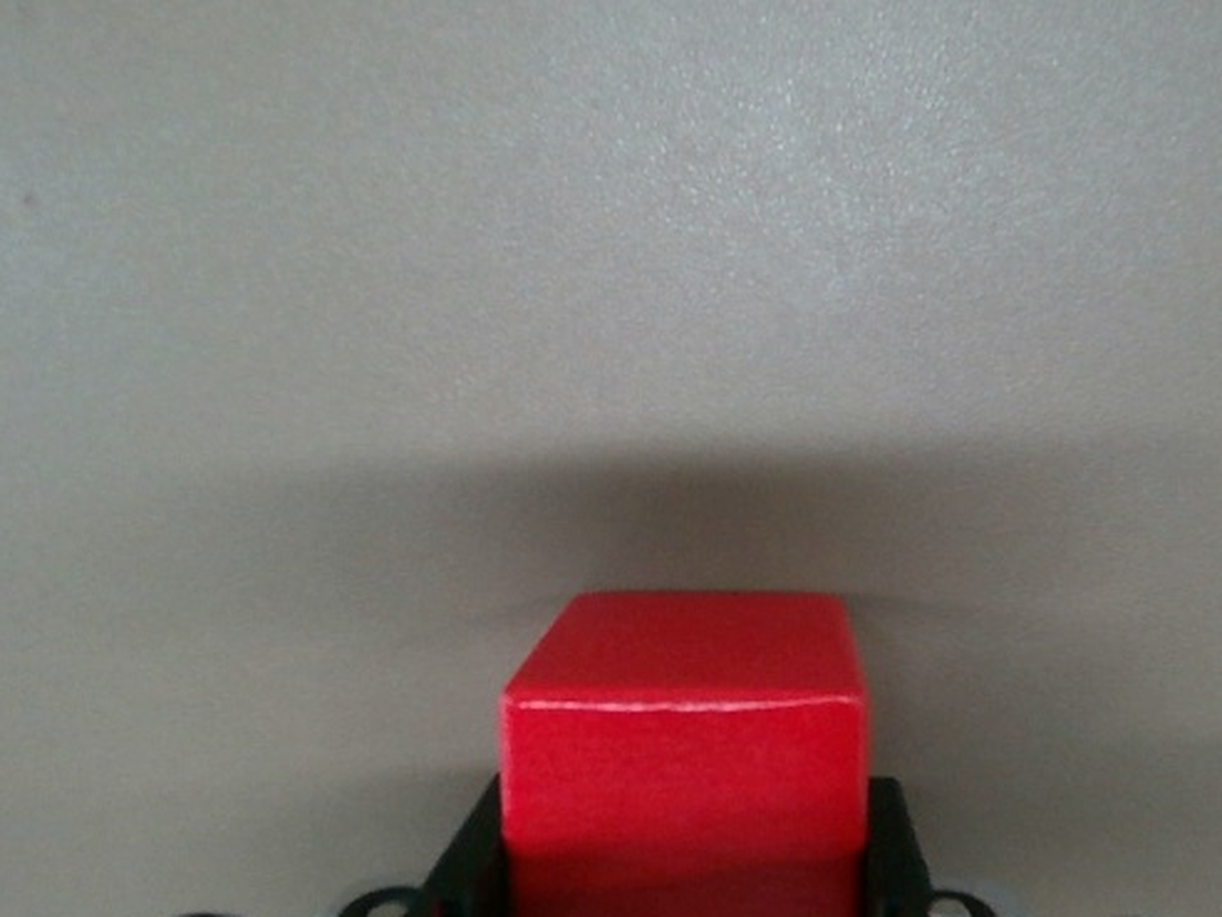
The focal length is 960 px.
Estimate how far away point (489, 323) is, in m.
0.161
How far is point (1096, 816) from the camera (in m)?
0.172
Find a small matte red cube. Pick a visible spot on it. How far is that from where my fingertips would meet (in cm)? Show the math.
Where the fingertips would meet: at (693, 827), depth ~ 16.4 cm
Small matte red cube: at (682, 769), depth ~ 12.8 cm
Ahead = object depth - fingertip depth = 12.8 - 16.4 = -3.6 cm
Right of the fingertips ~ 0.1 cm
Down from the fingertips ~ -2.2 cm
Distance = sqrt(ahead**2 + right**2 + down**2) = sqrt((-3.6)**2 + 0.1**2 + (-2.2)**2) = 4.2 cm
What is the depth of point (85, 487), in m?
0.167
